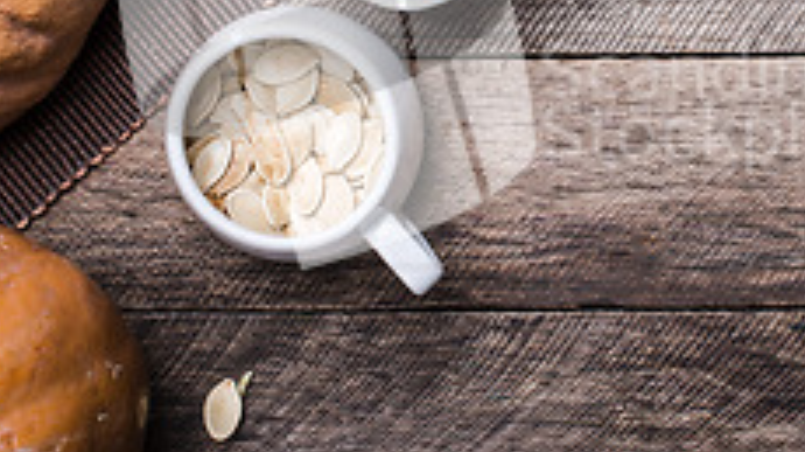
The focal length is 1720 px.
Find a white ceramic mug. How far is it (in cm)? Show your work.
Pixel: (379, 187)
Edge pixels: (232, 22), (425, 289)
Size in pixels = sqrt((425 - 232)**2 + (289 - 22)**2) = 329 px
Real size ~ 10.6 cm
Distance = focal length * real size / size in pixels = 1720 * 10.6 / 329 = 55.4 cm
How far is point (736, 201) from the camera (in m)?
0.605
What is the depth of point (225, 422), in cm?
59.9
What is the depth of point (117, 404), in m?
0.546
